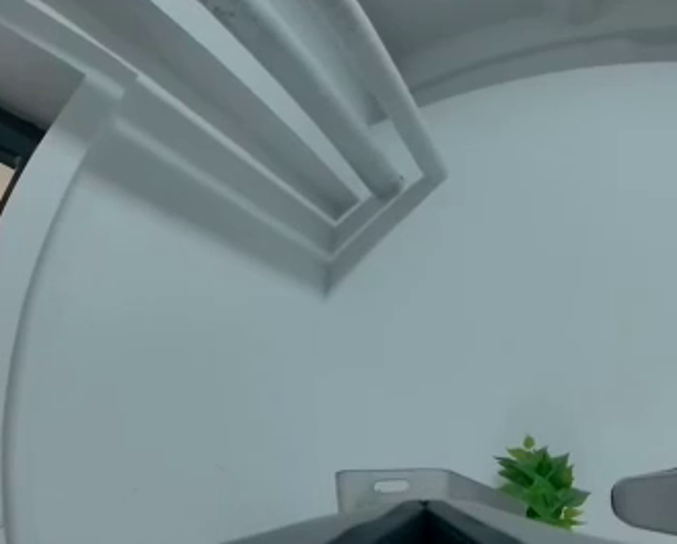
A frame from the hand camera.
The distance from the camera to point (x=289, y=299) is 1.132m.
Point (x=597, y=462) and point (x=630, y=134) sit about 1.120m from each other.
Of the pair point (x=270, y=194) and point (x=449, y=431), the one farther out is point (x=270, y=194).
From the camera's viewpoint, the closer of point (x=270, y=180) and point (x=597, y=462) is point (x=597, y=462).
